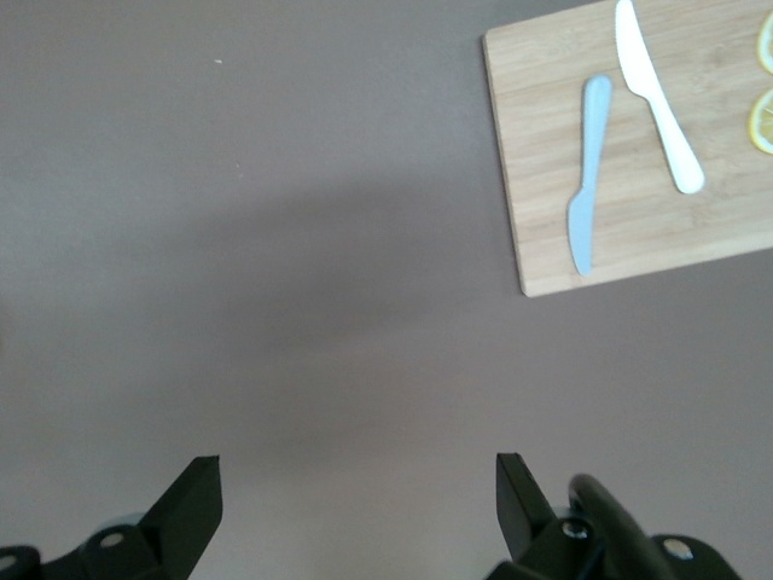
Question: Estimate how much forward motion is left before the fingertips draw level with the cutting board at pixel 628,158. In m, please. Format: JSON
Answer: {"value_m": 0.265}

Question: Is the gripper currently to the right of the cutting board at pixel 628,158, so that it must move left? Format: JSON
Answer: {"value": false}

